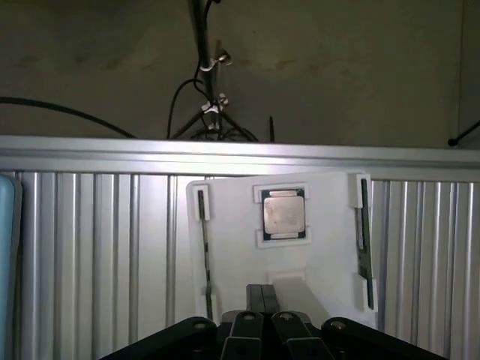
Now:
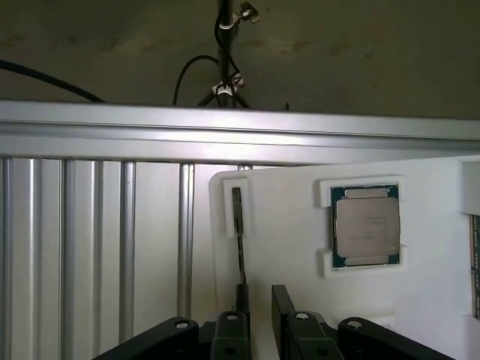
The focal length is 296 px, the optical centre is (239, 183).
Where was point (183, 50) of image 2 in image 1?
[178, 69]
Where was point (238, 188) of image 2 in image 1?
[201, 191]
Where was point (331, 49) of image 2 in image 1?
[311, 66]
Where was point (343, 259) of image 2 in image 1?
[269, 235]
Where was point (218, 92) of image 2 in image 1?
[206, 110]
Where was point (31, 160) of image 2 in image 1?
[74, 174]
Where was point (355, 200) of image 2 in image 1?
[276, 198]
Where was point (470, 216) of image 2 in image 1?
[354, 208]
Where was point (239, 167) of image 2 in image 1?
[206, 177]
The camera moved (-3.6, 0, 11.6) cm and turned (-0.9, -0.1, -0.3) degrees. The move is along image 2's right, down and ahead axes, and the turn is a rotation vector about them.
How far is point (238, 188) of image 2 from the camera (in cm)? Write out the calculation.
Match in image 1: (201, 191)
Lens distortion: small
Without the rotation = (201, 191) rotated by (0.9, 0.1, 0.3) degrees = (202, 186)
Parallax in x = 202 - 238 = -36 px
Pixels from centre = 202 - 239 = -37 px
Depth = (focal length * move right - pixels from centre * move ahead) / parallax = (296 * (-3.6) - (-37) * 11.6) / (-36) = (-1065.6 - (-429.2)) / (-36) = -636.4 / (-36) = 17.7 cm
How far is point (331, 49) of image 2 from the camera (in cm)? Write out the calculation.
Match in image 1: (311, 66)
Lens distortion: small
Without the rotation = (311, 66) rotated by (0.9, 0.1, 0.3) degrees = (313, 61)
Parallax in x = 313 - 331 = -18 px
Pixels from centre = 313 - 239 = 74 px
Depth = (focal length * move right - pixels from centre * move ahead) / parallax = (296 * (-3.6) - 74 * 11.6) / (-18) = (-1065.6 - 858.4) / (-18) = -1924 / (-18) = 106.9 cm
